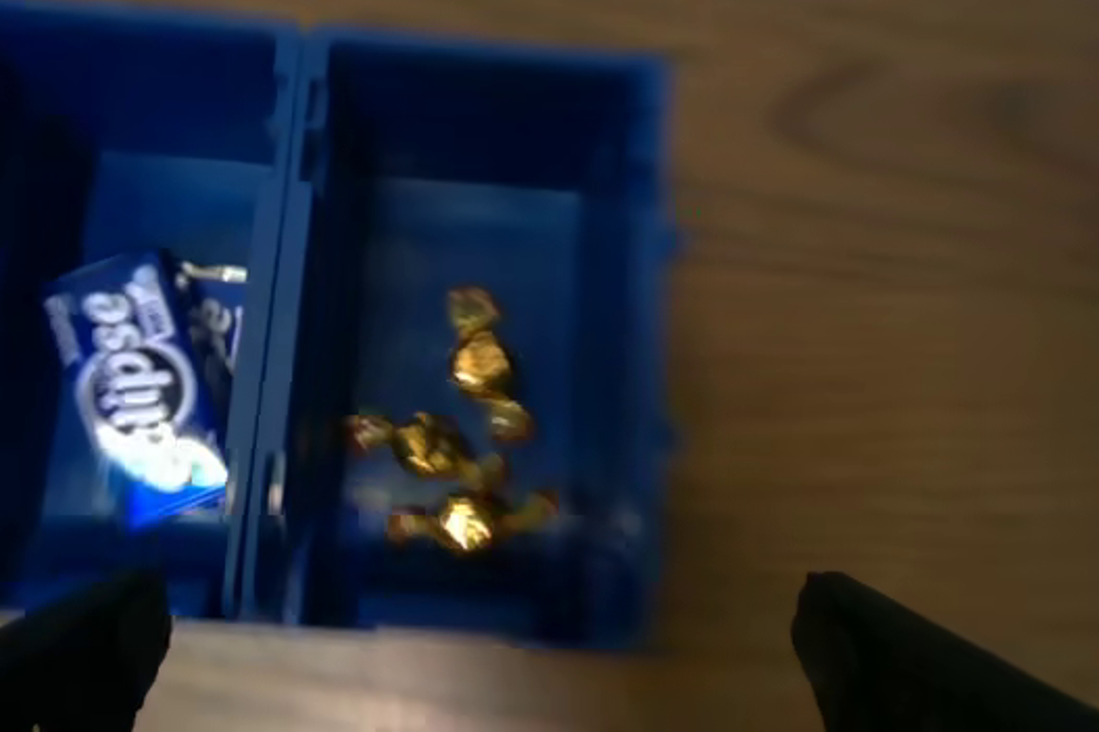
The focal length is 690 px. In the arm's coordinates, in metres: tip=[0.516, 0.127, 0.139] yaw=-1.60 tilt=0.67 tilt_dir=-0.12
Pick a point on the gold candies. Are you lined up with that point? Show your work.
Gold candies: at (449, 451)
Where the gripper would land if lowered vertically: (463, 519)
Gap right in the image ~ -0.006 m
Gap up in the image ~ 0.023 m
Image right, in the arm's axes = (cos(yaw), sin(yaw)) = (cos(-1.60), sin(-1.60)) = (-0.029, -1.000)
Image up, in the arm's axes = (-sin(yaw), cos(yaw)) = (1.000, -0.029)
Move = gap right * image right + gap up * image up = -0.006 * (-0.029, -1.000) + 0.023 * (1.000, -0.029) = (0.023, 0.005) m
New position = tip + move = (0.516, 0.127) + (0.023, 0.005) = (0.539, 0.132) m
Distance to move = sqrt(0.023**2 + 0.005**2) = 0.024 m
Lined up (within 0.02 m)? 0.024 >= 0.02, so no
